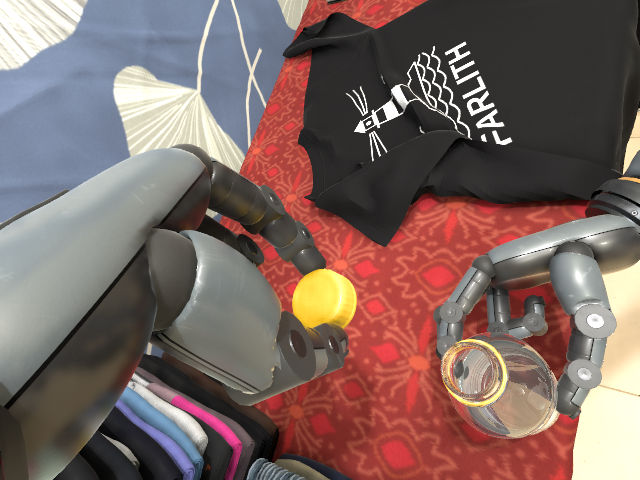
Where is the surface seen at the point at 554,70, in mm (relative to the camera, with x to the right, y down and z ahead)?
(275, -199, 430)

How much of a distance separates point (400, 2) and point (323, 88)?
0.198m

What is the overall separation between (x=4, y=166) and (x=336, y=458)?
1.819 ft

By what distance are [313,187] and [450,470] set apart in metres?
0.405

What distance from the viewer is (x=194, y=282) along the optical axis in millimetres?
85

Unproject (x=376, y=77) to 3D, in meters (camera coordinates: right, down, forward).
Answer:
(0.092, -0.264, 0.595)

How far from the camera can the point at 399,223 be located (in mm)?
464

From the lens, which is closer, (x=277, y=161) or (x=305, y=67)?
(x=277, y=161)

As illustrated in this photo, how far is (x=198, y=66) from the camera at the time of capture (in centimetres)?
68.7

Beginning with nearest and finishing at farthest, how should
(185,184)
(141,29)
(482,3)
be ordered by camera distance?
(185,184) < (482,3) < (141,29)

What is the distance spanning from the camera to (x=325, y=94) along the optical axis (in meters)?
0.650

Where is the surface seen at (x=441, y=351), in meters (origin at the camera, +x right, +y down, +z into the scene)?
(0.092, 0.085, 0.277)

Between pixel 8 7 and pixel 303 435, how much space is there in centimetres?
65.5

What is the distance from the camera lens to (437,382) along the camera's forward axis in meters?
0.377

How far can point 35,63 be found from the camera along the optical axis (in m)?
0.495

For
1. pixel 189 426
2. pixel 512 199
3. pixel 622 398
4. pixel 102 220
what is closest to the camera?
pixel 102 220

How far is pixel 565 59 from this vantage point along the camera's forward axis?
0.429 meters

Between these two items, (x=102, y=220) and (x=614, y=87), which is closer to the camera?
(x=102, y=220)

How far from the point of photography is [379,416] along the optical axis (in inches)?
15.59

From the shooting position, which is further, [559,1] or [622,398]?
[622,398]

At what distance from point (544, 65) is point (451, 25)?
0.568 ft

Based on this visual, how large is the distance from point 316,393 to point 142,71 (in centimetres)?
57.6

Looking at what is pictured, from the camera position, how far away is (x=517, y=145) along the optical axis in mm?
422
